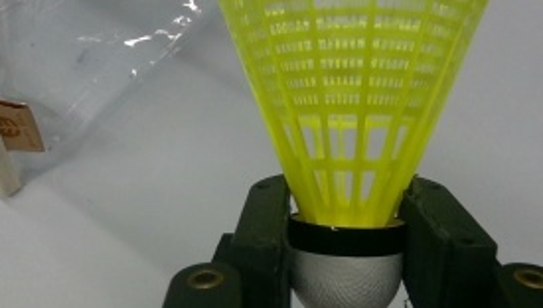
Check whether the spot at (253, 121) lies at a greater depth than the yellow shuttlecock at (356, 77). yes
